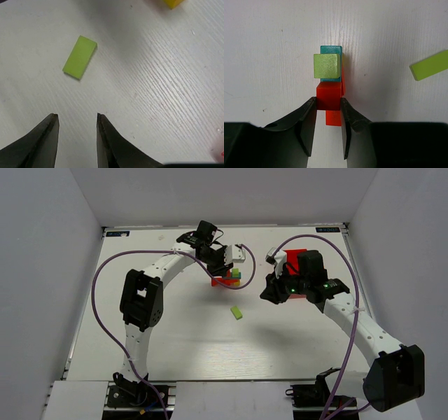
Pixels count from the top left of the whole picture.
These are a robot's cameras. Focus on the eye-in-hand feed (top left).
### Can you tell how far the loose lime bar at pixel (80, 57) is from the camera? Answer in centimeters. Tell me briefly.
The z-distance from the camera to the loose lime bar at pixel (80, 57) is 31.5 cm.

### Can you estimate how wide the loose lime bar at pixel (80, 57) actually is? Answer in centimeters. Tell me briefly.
In reality, the loose lime bar at pixel (80, 57) is 2.7 cm wide.

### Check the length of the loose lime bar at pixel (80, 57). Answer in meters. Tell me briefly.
The length of the loose lime bar at pixel (80, 57) is about 0.052 m.

